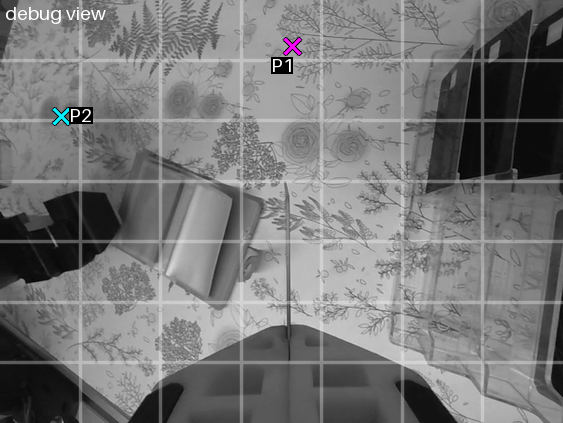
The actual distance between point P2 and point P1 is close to 31.6 cm.
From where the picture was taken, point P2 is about 43.1 cm away.
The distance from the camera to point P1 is 30.8 cm.
